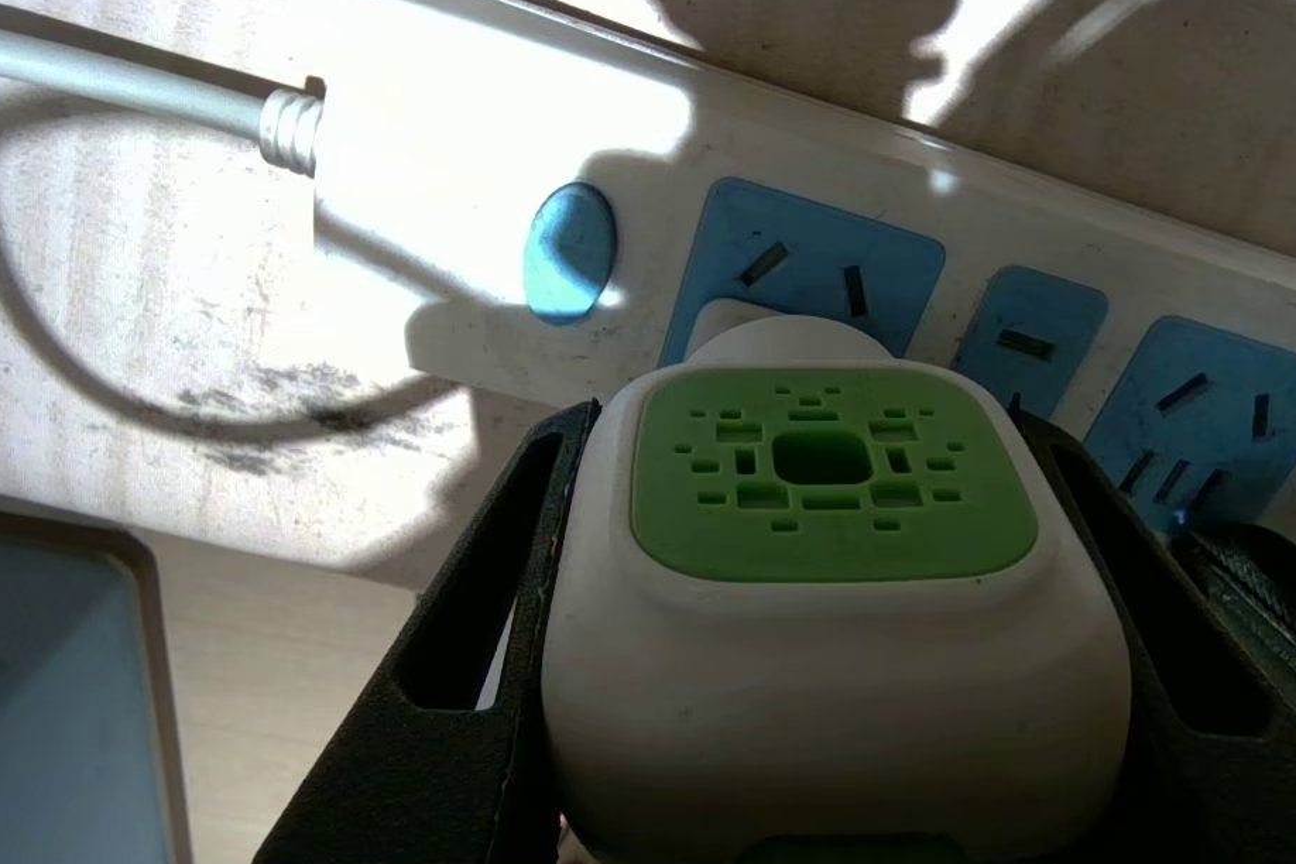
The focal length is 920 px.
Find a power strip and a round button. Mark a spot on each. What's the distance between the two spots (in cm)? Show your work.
Power strip: at (494, 119), depth ≈ 12.5 cm
Round button: at (568, 233), depth ≈ 13.2 cm
Difference in the image plane ≈ 1.7 cm
Depth difference = 13.2 - 12.5 = 0.7 cm
Total distance = √(difference in the image plane² + depth difference²) = √(1.7² + 0.7²) = 1.8 cm
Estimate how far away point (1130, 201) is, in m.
0.147
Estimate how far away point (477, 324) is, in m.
0.141
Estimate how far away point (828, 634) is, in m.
0.072
